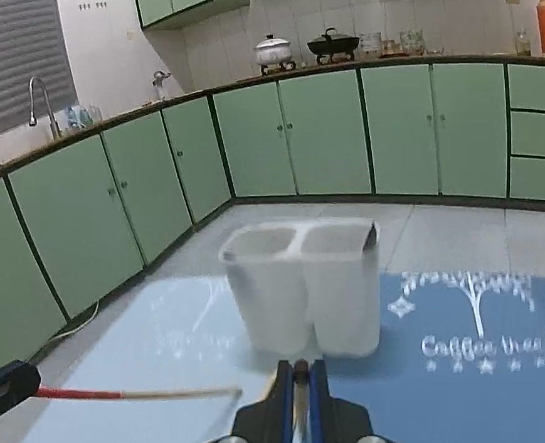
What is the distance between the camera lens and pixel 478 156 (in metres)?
1.686

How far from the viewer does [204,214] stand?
225.1cm

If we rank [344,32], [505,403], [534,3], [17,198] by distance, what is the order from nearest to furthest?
[505,403], [17,198], [534,3], [344,32]

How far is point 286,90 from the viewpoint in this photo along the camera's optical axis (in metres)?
2.033

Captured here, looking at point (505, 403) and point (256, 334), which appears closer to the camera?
point (505, 403)

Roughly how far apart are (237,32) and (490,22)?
1694mm

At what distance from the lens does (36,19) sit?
1.696 meters

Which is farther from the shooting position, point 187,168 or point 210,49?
point 210,49

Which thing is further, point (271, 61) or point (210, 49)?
point (210, 49)

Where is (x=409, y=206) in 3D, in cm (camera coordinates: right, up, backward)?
(72.0, 9.1, -194.3)

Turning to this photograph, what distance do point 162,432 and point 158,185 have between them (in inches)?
66.96

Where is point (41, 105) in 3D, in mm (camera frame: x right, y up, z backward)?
(-1292, 696, -1812)

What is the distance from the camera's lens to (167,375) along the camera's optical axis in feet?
1.300

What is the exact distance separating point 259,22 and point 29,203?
75.79 inches

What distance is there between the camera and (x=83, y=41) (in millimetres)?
2010

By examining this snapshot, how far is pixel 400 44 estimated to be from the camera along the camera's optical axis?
1777mm

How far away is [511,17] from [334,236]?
7.276ft

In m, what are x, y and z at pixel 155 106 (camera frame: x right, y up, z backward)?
(-0.611, 0.612, -1.887)

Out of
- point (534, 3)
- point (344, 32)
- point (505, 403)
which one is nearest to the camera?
point (505, 403)

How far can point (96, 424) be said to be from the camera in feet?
1.117

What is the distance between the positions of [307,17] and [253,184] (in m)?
1.183

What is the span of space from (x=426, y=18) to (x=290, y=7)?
88.5cm

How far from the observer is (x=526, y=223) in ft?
5.029
